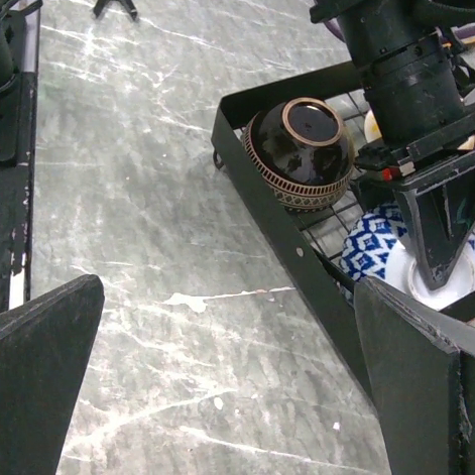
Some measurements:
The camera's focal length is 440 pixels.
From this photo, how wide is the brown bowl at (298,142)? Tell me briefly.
Something like 3.2 inches.
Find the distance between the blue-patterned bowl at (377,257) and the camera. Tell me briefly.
Somewhere near 12.7 inches.
